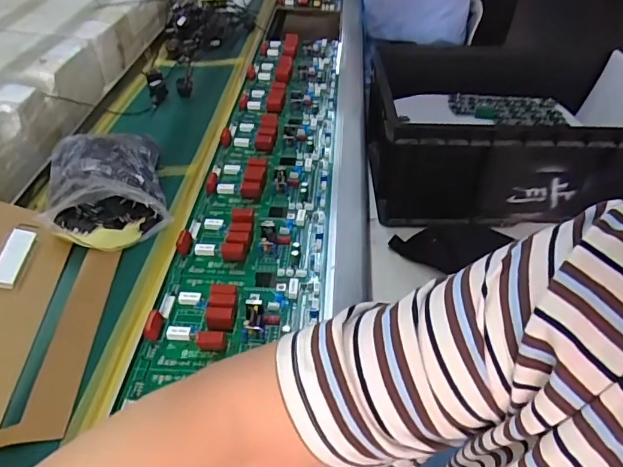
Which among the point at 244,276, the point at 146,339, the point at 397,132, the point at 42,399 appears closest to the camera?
the point at 42,399

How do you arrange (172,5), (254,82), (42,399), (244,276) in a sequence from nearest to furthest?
(42,399) < (244,276) < (254,82) < (172,5)

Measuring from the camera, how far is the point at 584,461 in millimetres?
201

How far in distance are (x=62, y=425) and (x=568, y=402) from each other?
1.275 feet

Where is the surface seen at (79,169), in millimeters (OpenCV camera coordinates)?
(-271, -75, 585)

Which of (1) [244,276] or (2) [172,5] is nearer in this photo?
(1) [244,276]

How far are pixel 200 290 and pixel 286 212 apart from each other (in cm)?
15.6

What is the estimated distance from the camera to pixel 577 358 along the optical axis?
0.668 ft

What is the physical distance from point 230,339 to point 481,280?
0.996 feet

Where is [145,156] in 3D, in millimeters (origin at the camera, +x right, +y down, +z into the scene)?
(-211, -98, 629)

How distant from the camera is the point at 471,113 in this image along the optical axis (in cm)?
97.3

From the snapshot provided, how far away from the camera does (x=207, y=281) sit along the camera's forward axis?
0.54 metres

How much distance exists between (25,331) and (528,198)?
83.4 cm

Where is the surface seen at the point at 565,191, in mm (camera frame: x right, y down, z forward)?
(493, -82, 895)

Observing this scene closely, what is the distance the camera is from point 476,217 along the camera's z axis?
929 mm

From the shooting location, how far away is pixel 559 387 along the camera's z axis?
0.20 metres

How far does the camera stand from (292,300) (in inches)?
20.49

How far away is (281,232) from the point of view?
0.60 metres

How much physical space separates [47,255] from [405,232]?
23.44 inches

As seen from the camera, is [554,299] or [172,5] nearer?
[554,299]

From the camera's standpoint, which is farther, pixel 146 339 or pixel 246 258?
pixel 246 258

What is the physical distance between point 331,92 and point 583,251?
721 millimetres

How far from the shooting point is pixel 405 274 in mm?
835
